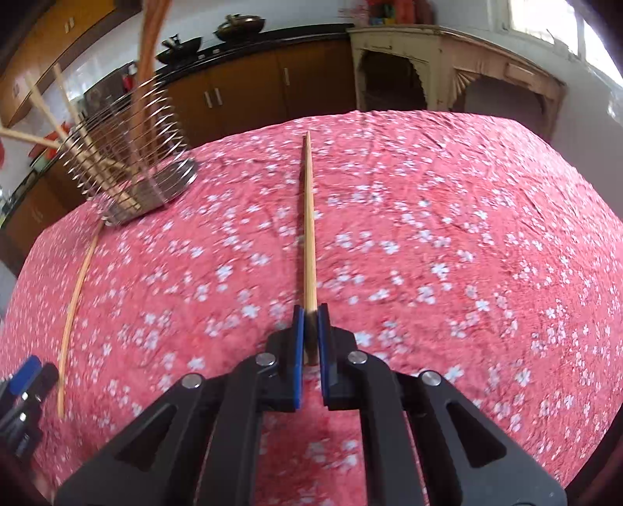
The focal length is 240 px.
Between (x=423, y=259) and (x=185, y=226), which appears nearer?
(x=423, y=259)

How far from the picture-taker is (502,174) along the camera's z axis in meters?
0.192

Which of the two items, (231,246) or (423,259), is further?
(231,246)

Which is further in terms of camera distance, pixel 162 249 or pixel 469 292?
pixel 162 249

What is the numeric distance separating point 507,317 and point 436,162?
169mm

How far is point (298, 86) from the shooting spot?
1032mm

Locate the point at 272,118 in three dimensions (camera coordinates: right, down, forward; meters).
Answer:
(-0.207, -0.743, 1.148)

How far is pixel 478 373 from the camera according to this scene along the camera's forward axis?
90mm

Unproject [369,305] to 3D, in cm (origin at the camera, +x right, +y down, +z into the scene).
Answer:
(3.2, 2.8, 12.6)

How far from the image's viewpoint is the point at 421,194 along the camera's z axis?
0.587 feet

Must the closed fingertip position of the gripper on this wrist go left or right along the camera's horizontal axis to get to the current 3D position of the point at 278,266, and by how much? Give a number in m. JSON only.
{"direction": "left", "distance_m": 0.021}

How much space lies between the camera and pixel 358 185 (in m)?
0.193

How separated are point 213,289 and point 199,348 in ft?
0.130

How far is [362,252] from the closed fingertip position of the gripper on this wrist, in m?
0.053

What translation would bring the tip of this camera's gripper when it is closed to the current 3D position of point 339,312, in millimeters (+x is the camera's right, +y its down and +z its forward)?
(14, -5, -4)

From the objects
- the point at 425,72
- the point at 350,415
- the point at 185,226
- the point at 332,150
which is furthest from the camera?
the point at 425,72

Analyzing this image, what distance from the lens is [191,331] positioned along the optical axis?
0.417 feet

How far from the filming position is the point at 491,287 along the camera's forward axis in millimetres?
119

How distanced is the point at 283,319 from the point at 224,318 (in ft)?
0.119

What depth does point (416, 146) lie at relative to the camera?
23.1cm

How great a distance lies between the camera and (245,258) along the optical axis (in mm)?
157

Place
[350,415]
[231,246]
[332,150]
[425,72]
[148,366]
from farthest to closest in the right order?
[425,72] → [332,150] → [231,246] → [148,366] → [350,415]

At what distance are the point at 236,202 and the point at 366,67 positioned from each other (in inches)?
46.46

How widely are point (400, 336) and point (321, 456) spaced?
2.84 inches

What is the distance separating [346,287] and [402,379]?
0.073 metres

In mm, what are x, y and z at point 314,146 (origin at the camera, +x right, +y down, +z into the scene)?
(4, -119, 245)

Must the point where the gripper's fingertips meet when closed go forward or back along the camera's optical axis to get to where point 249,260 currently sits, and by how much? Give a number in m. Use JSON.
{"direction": "forward", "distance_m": 0.026}
